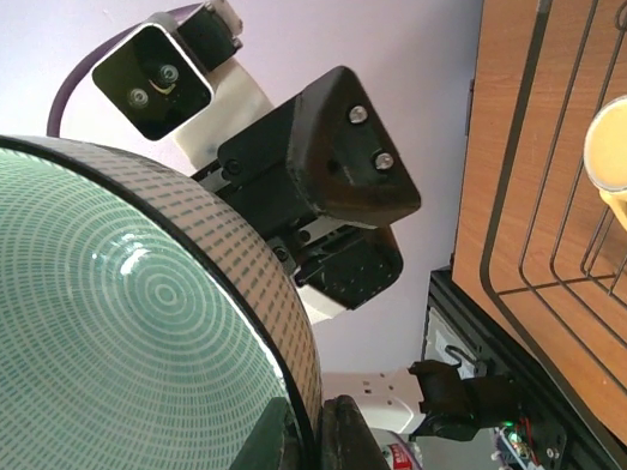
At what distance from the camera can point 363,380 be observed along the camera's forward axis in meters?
0.549

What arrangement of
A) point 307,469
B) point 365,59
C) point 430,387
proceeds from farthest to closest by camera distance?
point 365,59 → point 430,387 → point 307,469

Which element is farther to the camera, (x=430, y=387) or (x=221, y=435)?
(x=430, y=387)

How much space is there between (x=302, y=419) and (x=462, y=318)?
0.716 meters

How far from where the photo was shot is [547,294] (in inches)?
21.09

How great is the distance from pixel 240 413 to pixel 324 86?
10.9cm

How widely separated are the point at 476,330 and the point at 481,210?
0.179 metres

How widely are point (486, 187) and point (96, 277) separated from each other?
61.6cm

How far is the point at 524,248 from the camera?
0.530 metres

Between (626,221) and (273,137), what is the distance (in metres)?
0.256

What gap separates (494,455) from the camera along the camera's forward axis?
0.644 metres

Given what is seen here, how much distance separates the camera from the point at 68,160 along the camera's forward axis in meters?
0.074

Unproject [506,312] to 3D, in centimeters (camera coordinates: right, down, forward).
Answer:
(17.2, 6.9, 41.8)

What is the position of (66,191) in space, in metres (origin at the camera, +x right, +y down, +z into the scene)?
(-0.059, -0.011, 0.111)

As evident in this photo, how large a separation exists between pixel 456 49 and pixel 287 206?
0.654 meters

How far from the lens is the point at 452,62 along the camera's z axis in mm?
754

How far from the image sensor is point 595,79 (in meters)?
0.452

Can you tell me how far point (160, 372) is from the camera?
0.141m

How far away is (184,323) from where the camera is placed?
14.1cm

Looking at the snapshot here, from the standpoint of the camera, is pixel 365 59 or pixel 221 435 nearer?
pixel 221 435

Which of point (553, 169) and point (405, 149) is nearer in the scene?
point (553, 169)

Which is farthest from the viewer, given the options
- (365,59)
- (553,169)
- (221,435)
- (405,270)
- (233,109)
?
(405,270)

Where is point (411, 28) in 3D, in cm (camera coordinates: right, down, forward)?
(15.0, -31.7, 72.9)
